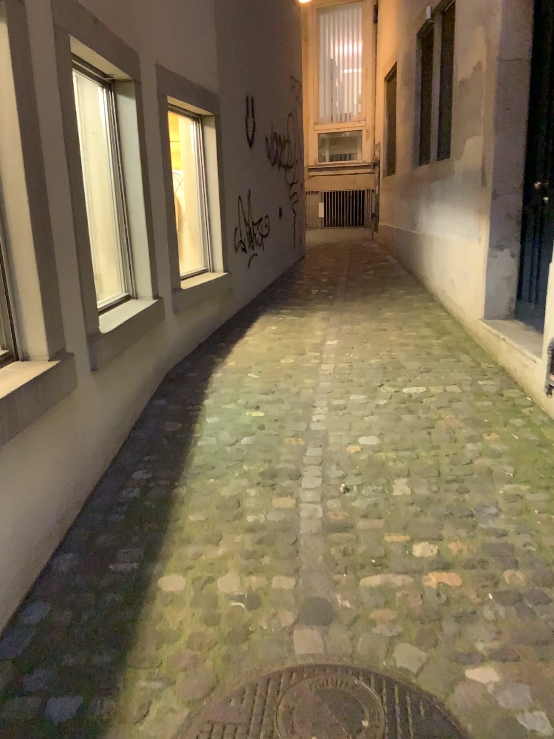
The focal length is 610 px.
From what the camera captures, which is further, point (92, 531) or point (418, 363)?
point (418, 363)

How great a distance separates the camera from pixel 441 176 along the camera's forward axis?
494cm

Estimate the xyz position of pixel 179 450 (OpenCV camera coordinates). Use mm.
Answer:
(-449, 412, 2842)

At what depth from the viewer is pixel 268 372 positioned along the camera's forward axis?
12.4 ft

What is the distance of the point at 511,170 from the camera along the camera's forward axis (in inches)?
155

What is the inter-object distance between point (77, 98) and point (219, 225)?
6.32 ft

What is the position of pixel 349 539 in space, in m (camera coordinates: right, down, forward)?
(0.26, 0.63, 2.16)

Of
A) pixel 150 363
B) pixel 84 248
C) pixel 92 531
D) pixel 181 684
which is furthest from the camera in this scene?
pixel 150 363

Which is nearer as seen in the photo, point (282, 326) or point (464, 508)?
point (464, 508)

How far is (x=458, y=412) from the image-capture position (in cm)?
309

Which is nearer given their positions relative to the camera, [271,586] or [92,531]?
[271,586]

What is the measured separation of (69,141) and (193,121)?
2.37 metres

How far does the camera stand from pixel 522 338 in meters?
3.66

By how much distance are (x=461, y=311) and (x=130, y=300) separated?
8.04 feet

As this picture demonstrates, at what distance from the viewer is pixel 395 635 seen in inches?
68.1

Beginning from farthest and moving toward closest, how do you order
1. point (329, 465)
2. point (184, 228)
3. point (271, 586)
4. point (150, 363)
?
1. point (184, 228)
2. point (150, 363)
3. point (329, 465)
4. point (271, 586)

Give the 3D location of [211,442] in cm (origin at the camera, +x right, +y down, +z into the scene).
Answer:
(-31, 38, 291)

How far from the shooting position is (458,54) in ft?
14.1

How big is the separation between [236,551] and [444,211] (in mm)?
3590

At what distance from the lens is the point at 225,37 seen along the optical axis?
4.96m

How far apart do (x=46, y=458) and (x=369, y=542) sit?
44.9 inches

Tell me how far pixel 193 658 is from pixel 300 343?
9.35 ft

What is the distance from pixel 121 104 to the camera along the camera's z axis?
3.37 metres
